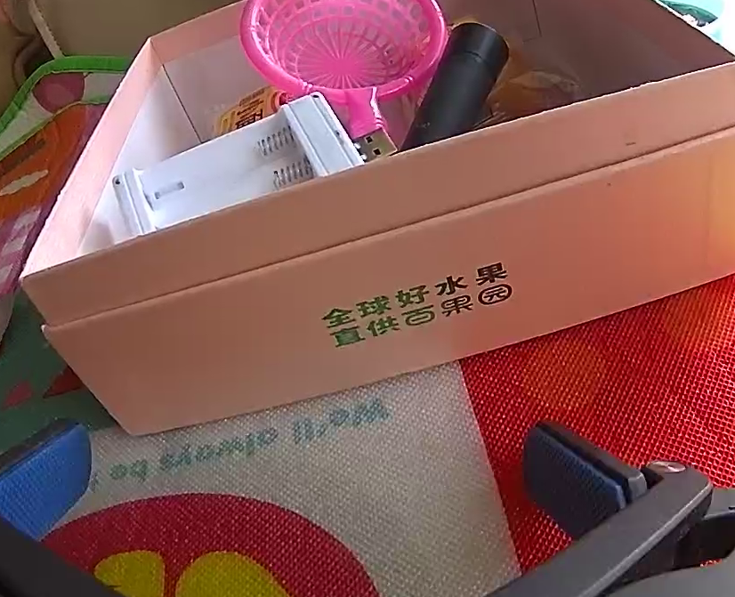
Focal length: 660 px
- Give me the difference in range between the point at (82, 415) and the open pink cardboard box at (473, 246), the first being farther.
Options: 0.4 in | 0.7 in | 1.3 in | 2.2 in
- 2.2 in
- Give me the difference in range between the point at (155, 123) and the point at (708, 311), the first being farther.
Options: 23.5 in | 13.4 in | 4.4 in | 7.7 in
- 4.4 in
- Give me the difference in range between the point at (188, 139) and the point at (189, 165), the first being farther.
Options: 4.2 in | 2.2 in
- 4.2 in
- Give me the difference in range between the point at (285, 119) and the point at (101, 546), the first being farther.
Options: 1.6 in | 0.8 in
- 1.6 in
- Measure the straight-line distance from the open pink cardboard box at (473, 246) to the point at (708, 311).
Options: 0.4 in | 1.5 in | 0.8 in | 2.9 in
- 2.9 in
- How far is the point at (155, 123) located from the point at (285, 119)?
Options: 11.2 in | 18.9 in | 3.9 in | 6.6 in
- 3.9 in
